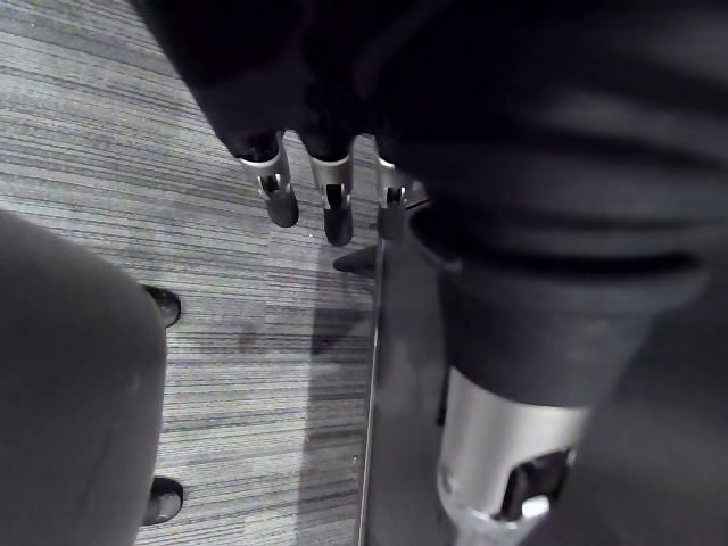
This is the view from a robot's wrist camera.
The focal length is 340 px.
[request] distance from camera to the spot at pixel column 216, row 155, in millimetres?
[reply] ~566 millimetres.
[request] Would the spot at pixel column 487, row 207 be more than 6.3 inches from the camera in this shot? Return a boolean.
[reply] False
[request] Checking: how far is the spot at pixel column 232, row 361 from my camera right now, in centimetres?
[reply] ~56.4 centimetres.
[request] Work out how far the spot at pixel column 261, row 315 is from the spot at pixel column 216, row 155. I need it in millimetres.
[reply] ~273 millimetres.
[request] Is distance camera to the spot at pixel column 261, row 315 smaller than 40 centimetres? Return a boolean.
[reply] False
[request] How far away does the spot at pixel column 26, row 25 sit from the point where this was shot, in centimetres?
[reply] ~46.5 centimetres.
